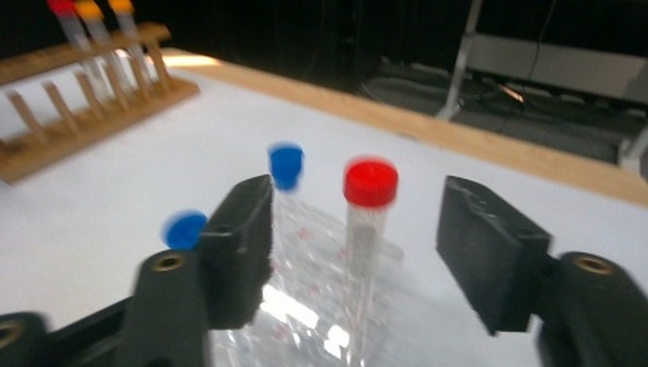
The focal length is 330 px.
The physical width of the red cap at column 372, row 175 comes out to 1.9 cm.
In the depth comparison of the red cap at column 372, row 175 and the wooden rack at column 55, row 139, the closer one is the red cap.
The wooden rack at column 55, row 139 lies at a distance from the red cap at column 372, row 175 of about 38.3 cm.
